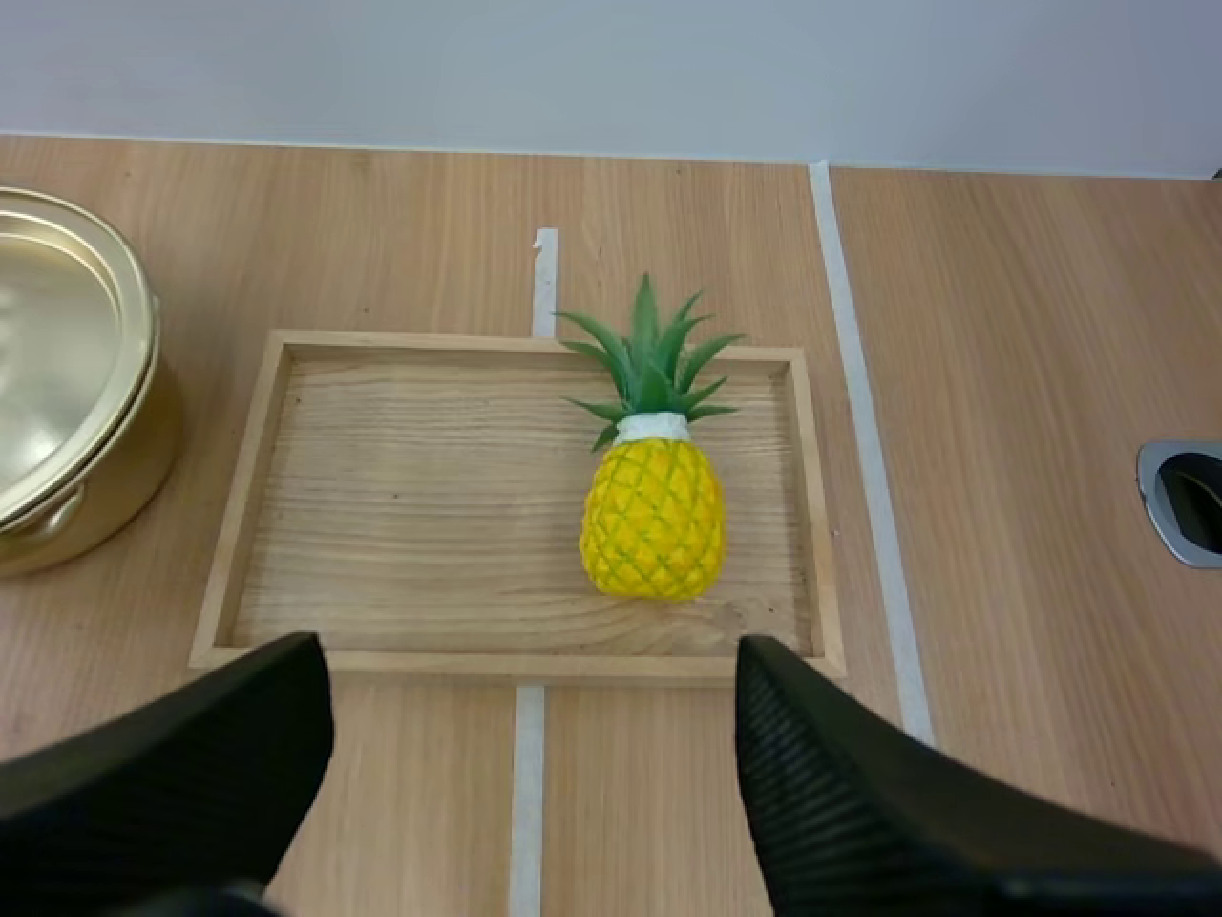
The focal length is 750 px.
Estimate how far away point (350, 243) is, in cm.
41.1
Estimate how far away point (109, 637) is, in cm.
31.5
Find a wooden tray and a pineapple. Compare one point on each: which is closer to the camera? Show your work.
Wooden tray: at (413, 476), depth: about 34.5 cm
Pineapple: at (655, 507), depth: about 28.2 cm
Compare the depths: 28.2 < 34.5
Closer to the camera: pineapple
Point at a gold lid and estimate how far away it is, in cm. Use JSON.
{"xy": [79, 310], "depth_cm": 30.2}
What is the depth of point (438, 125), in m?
0.428
